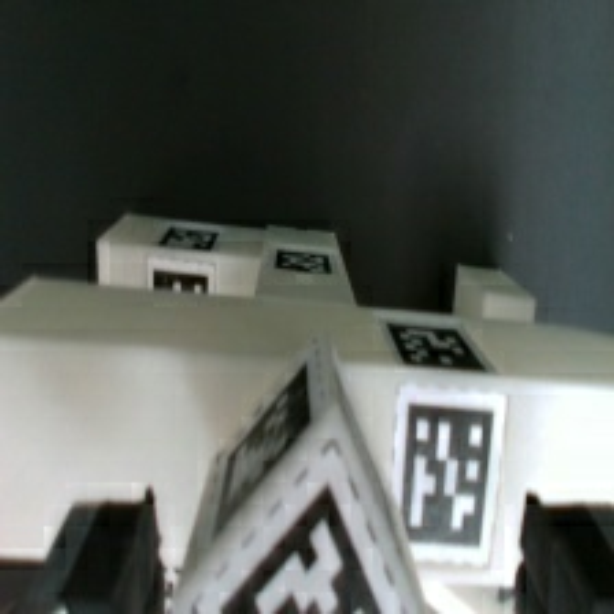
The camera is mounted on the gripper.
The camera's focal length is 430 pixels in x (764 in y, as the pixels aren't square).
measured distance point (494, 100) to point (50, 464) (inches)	7
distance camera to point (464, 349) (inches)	4
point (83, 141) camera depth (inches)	7
